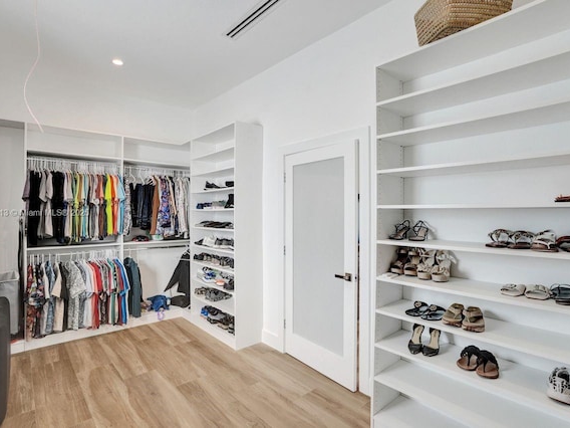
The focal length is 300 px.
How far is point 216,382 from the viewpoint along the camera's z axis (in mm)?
2609

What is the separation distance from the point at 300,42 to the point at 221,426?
10.4 feet

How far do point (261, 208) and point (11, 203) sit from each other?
2810 millimetres

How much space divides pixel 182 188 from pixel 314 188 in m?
2.30

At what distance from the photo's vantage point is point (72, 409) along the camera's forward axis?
2.26 meters

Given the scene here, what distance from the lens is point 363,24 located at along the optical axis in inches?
94.9

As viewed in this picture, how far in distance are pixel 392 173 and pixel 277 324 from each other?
2.08 metres

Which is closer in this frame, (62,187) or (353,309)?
(353,309)

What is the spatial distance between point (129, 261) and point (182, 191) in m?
1.15

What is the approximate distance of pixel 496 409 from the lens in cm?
161

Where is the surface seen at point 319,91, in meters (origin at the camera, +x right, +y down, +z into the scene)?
(0.32, -1.12, 2.79)

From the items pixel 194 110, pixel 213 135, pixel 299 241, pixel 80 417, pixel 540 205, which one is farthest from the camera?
pixel 194 110

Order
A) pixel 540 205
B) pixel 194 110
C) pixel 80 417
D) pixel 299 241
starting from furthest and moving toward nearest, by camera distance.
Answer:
pixel 194 110 → pixel 299 241 → pixel 80 417 → pixel 540 205

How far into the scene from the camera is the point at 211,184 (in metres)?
3.98

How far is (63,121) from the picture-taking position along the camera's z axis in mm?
3712

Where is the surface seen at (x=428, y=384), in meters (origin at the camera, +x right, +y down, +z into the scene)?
(0.86, 1.02, 1.83)

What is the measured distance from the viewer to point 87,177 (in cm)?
365

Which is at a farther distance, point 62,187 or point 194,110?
point 194,110

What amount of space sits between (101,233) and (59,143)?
4.08 ft

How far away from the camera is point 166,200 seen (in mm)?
4204

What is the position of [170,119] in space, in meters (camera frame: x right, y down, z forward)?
(-1.74, -1.44, 4.61)

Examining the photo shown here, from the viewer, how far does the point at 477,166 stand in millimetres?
1632

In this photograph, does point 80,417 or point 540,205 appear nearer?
point 540,205
